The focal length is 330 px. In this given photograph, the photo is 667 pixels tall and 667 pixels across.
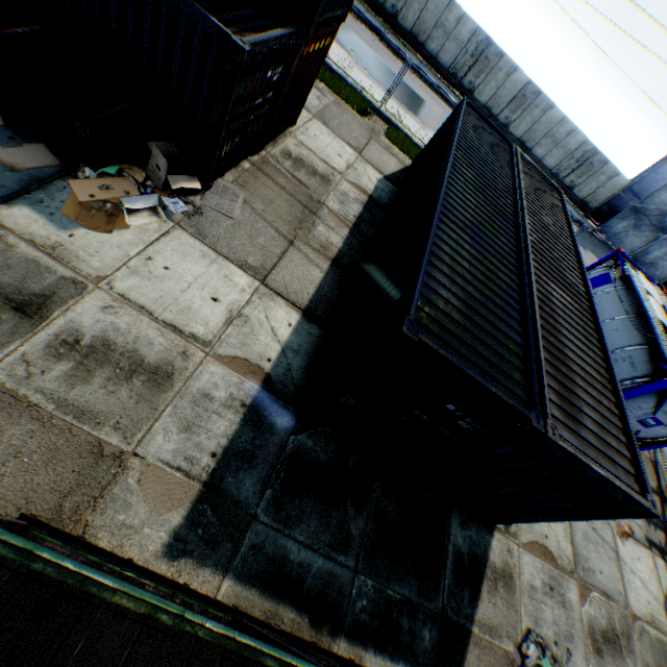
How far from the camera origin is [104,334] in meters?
5.22

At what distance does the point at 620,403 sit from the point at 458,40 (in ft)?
88.9

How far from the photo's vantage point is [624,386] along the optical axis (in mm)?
10227

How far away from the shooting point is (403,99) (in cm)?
1866

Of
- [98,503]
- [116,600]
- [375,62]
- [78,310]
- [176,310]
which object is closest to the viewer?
[116,600]

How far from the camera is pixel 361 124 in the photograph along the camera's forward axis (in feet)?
45.0

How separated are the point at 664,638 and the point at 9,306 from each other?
15917 mm

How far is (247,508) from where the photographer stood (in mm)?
5105

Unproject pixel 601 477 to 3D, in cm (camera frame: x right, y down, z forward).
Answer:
(403, 217, 501)

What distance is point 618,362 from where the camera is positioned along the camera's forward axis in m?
10.8

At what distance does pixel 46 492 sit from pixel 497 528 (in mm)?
8271

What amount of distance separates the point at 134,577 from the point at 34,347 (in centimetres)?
335

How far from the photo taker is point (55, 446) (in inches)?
170

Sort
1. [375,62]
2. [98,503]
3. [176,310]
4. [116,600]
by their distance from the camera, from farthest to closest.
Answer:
1. [375,62]
2. [176,310]
3. [98,503]
4. [116,600]

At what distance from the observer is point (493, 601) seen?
6.52m

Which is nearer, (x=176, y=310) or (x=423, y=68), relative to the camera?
(x=176, y=310)

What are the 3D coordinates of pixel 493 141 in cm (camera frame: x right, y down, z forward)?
(557, -669, 1160)

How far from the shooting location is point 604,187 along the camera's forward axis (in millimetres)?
26000

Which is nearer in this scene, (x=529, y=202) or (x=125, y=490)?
(x=125, y=490)

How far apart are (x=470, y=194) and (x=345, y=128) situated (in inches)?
283

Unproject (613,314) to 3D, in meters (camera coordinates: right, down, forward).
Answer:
(10.13, -0.70, 12.08)

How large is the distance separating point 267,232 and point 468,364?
562 centimetres

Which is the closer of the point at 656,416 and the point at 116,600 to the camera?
the point at 116,600
